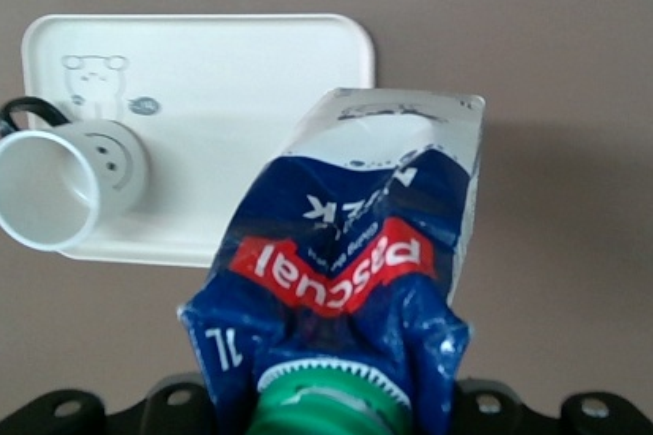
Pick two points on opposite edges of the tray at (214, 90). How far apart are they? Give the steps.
Actual size ≈ 22.3 cm
Edge pixels: (198, 16), (198, 266)
Size in the image = 266 - 16 = 250 px
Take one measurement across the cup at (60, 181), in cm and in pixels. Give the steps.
Actual size ≈ 10.4 cm
Edge pixels: (40, 249), (79, 121)
Size in the image = √((79 - 40)² + (249 - 121)²) = 134 px
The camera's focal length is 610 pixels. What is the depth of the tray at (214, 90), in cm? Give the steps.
Distance = focal length · actual size / size in the image = 610 · 22.3 / 250 = 54.4 cm
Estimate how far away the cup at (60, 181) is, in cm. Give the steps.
Distance = focal length · actual size / size in the image = 610 · 10.4 / 134 = 47.3 cm
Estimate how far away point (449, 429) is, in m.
0.106
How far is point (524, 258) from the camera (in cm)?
51.5
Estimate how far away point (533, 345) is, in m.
0.527
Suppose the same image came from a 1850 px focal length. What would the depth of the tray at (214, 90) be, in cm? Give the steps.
Distance = focal length · actual size / size in the image = 1850 · 22.3 / 250 = 165.0 cm
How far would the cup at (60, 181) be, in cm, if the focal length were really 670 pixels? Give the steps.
Distance = focal length · actual size / size in the image = 670 · 10.4 / 134 = 52.0 cm
